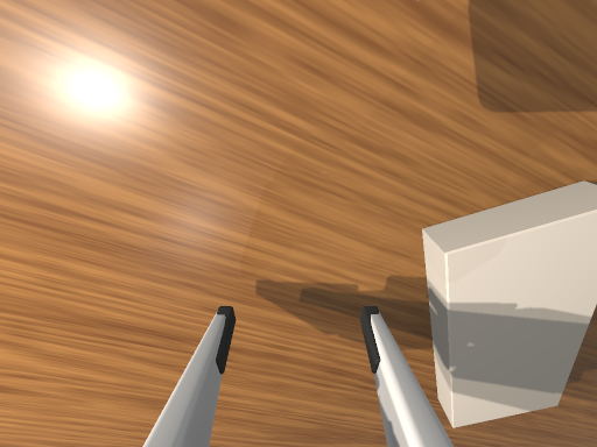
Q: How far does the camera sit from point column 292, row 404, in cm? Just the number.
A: 21.1
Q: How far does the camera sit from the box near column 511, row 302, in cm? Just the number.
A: 13.1
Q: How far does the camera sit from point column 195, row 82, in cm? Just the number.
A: 9.4
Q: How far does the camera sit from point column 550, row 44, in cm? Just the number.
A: 9.5
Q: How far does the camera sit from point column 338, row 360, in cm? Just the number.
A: 18.4
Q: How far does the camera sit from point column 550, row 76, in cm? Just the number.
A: 10.1
